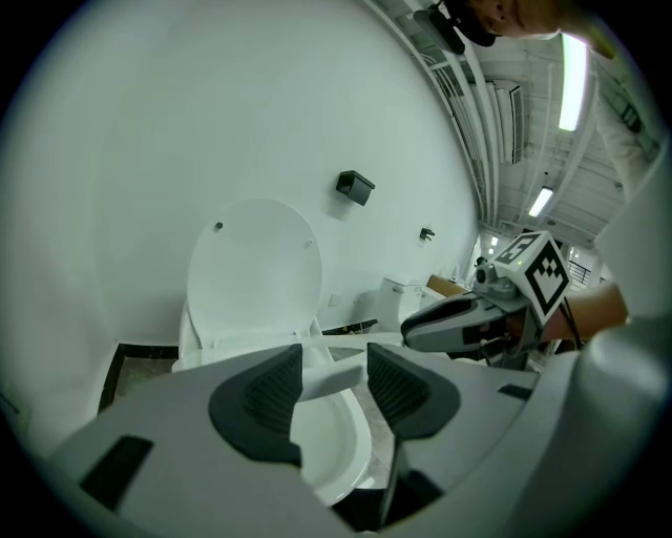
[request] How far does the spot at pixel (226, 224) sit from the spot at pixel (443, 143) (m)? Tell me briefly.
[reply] Just about 2.059 metres.
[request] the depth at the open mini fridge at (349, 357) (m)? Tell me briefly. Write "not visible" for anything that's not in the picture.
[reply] not visible
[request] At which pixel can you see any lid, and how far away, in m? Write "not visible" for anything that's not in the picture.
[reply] (255, 269), 0.391 metres
